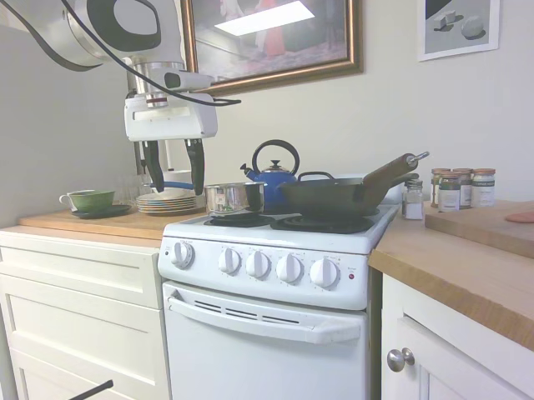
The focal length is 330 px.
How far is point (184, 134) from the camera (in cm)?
55.8
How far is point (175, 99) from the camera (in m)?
0.540
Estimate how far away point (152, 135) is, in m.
0.597
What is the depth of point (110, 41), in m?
0.452
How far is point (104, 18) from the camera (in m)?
0.436
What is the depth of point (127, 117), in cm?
61.9
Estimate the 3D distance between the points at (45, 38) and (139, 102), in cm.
15.7
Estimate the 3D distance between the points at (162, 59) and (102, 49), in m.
0.092
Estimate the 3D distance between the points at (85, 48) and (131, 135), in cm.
17.8
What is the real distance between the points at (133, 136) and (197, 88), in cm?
17.5
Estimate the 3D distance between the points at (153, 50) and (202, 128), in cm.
13.9
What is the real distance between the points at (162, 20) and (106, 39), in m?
0.101
